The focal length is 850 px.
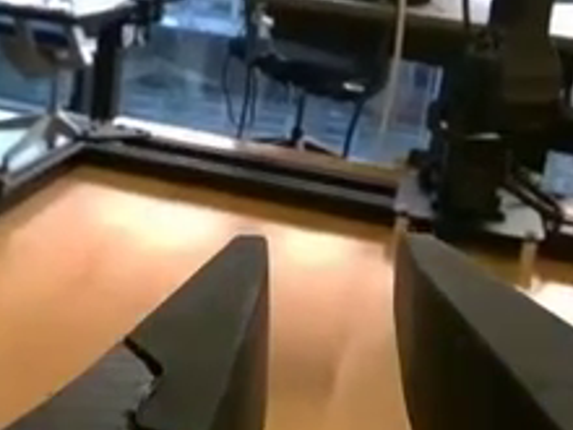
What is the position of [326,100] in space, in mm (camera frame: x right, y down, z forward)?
(144, -431, 3142)

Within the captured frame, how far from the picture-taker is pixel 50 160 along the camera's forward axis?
2.505 feet

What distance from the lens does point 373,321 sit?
601mm

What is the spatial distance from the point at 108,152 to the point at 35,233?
0.181 m

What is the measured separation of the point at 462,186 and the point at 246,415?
690 mm

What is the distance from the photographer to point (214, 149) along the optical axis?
2.806ft

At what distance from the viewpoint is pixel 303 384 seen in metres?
0.512

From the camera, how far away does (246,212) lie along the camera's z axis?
2.494 ft

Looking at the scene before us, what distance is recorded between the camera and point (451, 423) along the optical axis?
8.6 centimetres

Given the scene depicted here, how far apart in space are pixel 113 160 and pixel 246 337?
75.7 centimetres

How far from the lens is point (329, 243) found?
72.3 centimetres

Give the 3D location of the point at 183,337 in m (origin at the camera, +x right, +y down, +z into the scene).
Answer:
(-0.009, 0.011, 0.075)

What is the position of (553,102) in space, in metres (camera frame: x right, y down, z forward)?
(0.220, -0.094, 0.711)

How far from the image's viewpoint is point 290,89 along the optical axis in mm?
3252

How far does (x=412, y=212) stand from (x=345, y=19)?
46.1 cm

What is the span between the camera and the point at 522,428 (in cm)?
6.9
